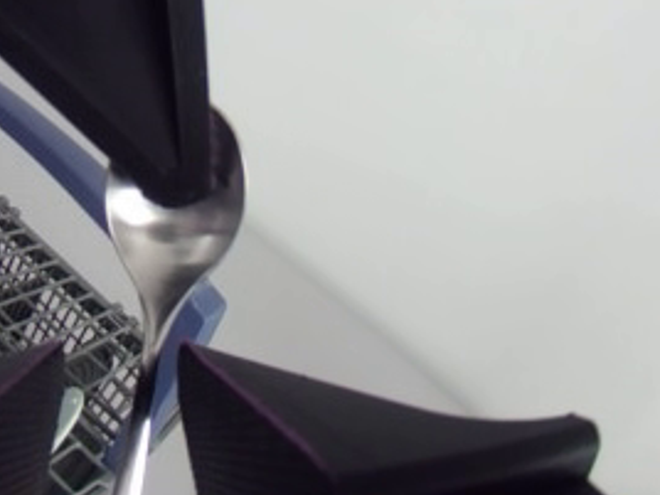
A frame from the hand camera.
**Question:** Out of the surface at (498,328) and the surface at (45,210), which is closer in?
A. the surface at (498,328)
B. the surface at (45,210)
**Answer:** B

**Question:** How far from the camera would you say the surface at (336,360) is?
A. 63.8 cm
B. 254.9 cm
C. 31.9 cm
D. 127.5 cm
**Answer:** A

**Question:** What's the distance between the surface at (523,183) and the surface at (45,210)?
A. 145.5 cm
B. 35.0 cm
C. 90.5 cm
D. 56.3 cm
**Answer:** D

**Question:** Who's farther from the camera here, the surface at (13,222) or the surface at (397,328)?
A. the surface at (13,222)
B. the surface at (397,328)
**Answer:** B

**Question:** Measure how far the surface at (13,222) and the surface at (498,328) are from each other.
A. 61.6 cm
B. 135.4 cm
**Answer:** A

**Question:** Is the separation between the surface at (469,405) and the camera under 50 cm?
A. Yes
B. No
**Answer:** B

